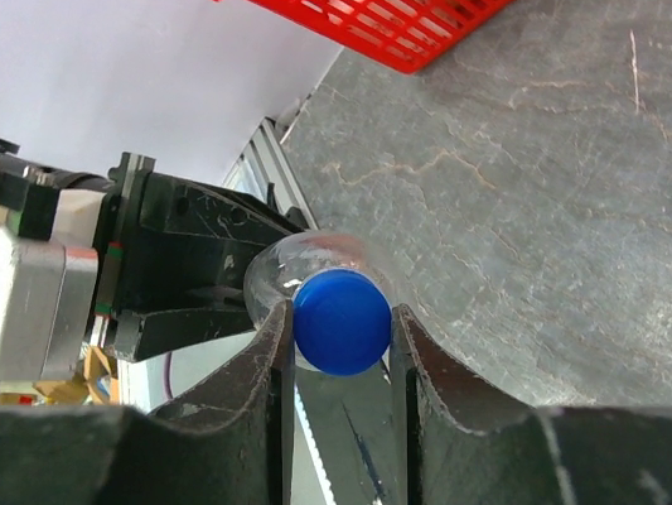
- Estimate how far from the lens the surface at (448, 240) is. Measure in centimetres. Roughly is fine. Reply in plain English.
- Relative to the camera, the surface at (448, 240) sits at a depth of 44 cm.
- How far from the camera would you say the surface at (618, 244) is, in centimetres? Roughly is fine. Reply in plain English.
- Seen from the camera, the surface at (618, 244) lies at a depth of 33 cm.
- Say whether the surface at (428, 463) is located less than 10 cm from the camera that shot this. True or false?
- true
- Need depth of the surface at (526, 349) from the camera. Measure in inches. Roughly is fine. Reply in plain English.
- Relative to the camera, the surface at (526, 349) sits at a depth of 14 in.
